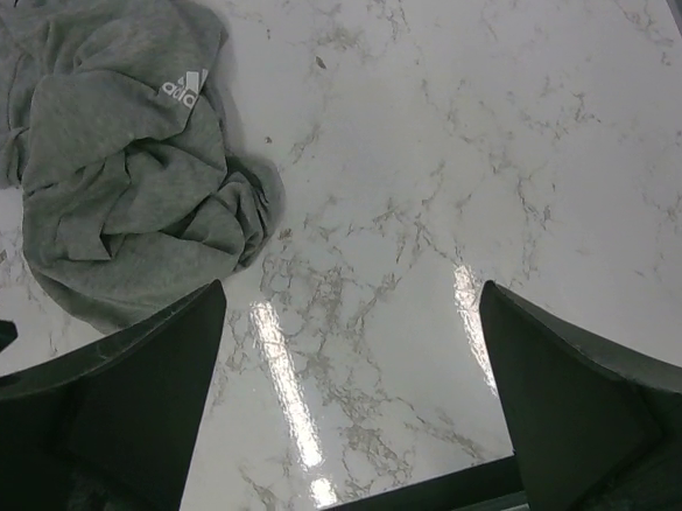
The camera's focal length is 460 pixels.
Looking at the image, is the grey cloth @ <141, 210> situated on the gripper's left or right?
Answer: I'd say left.
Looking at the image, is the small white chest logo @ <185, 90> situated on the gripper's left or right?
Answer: I'd say left.
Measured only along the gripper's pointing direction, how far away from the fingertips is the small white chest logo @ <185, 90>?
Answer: I'd say 24.6 cm.
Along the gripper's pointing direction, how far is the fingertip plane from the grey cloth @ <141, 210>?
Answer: 15.5 cm more.
